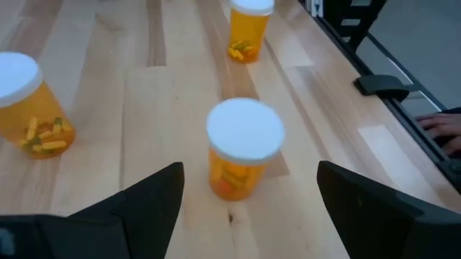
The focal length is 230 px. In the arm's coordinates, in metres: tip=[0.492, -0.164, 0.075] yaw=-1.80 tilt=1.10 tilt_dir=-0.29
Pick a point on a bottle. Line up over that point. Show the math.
Bottle: at (244, 147)
Going straight down, the gripper lands at: (235, 230)
Gap right in the image ≈ -0.003 m
Gap up in the image ≈ 0.020 m
Image right, in the arm's axes = (cos(yaw), sin(yaw)) = (cos(-1.80), sin(-1.80)) = (-0.227, -0.974)
Image up, in the arm's axes = (-sin(yaw), cos(yaw)) = (0.974, -0.227)
Move = gap right · image right + gap up · image up = -0.003 · (-0.227, -0.974) + 0.020 · (0.974, -0.227) = (0.020, -0.002) m
Goal = tip + move = (0.492, -0.164) + (0.020, -0.002) = (0.512, -0.166) m
Distance to move = √(0.020² + (-0.002)²) = 0.02010 m
Lined up before the move (within 0.02 m)? 0.02010 ≥ 0.02, so no
